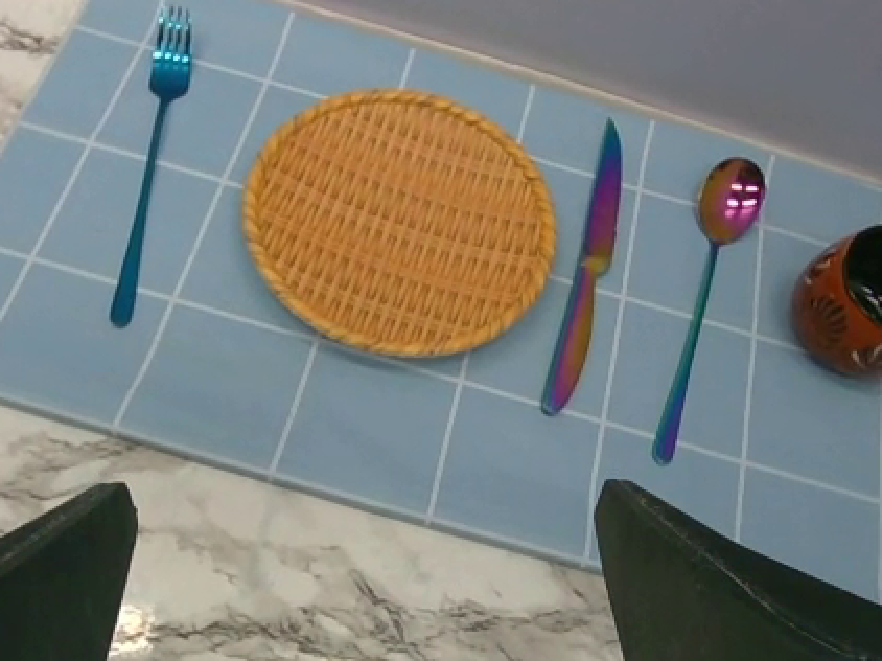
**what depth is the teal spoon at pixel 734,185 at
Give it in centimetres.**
Around 50.0 cm.

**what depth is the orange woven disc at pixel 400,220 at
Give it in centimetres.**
Around 47.9 cm.

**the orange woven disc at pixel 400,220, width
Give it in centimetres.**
17.6 cm or so.

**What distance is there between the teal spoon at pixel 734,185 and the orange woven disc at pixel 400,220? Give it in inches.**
~8.2 in

